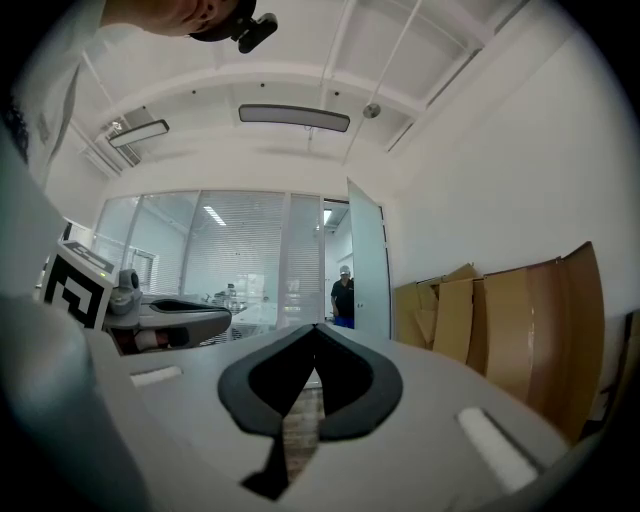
Q: I'd like the distance from the camera to the door located at (369,265). (Unit: cm)
A: 140 cm
Q: Depth to the point at (428,277), please. (Unit: cm)
A: 134 cm
Q: From the viewpoint of this shot, is the point at (297,249) under 400 cm away? Write 1 for yes and 0 for no.
A: 1
Q: How much distance separates the camera from the point at (206,279) in cm?
A: 129 cm
Q: how far away is the point at (428,277) from the door located at (369,265)
(Unit: cm)
A: 65 cm
Q: In three-dimensional space, how far apart are the point at (307,123) and the point at (206,279) in cm?
A: 184 cm
Q: How far from the point at (291,226) is the point at (188,245) in cm?
A: 116 cm
Q: Say the depth of the point at (188,245). (Unit: cm)
A: 132 cm
